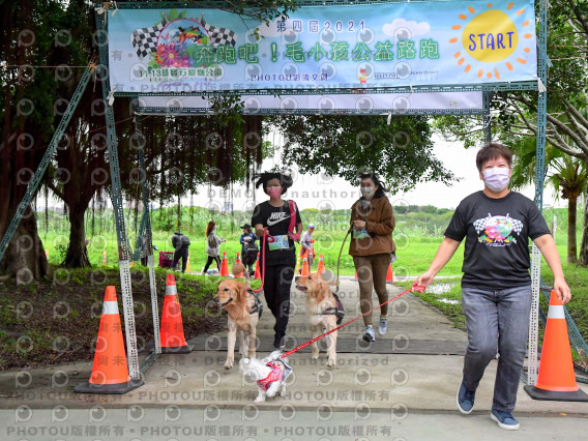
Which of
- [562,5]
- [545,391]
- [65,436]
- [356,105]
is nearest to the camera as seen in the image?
[65,436]

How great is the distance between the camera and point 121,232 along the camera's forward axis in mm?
5836

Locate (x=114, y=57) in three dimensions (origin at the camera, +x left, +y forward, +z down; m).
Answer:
(1.71, 5.90, -1.55)

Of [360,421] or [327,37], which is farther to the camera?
[327,37]

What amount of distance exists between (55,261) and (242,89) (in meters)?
12.2

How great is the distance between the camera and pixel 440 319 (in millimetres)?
10050

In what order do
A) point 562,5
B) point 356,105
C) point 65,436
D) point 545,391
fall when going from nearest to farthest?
point 65,436 < point 545,391 < point 356,105 < point 562,5

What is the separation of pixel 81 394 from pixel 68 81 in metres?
6.01

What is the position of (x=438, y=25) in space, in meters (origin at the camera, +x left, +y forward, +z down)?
(-1.33, 5.67, -1.79)

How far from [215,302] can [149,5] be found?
9.57 feet

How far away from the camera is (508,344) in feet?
13.7

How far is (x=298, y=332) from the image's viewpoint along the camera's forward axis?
8.41m

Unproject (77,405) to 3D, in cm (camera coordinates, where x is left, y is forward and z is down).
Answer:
(169, 483, 144)

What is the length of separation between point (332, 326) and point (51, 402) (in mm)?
2756

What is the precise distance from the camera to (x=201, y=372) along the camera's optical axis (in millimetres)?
5915

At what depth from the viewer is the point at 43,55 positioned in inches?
347

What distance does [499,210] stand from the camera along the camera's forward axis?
424 cm

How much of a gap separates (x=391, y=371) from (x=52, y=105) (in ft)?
19.4

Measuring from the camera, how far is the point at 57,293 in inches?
394

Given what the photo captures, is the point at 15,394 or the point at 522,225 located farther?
the point at 15,394

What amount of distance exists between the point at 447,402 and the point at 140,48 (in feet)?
13.8

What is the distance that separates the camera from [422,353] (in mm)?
6790

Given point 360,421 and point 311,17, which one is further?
point 311,17
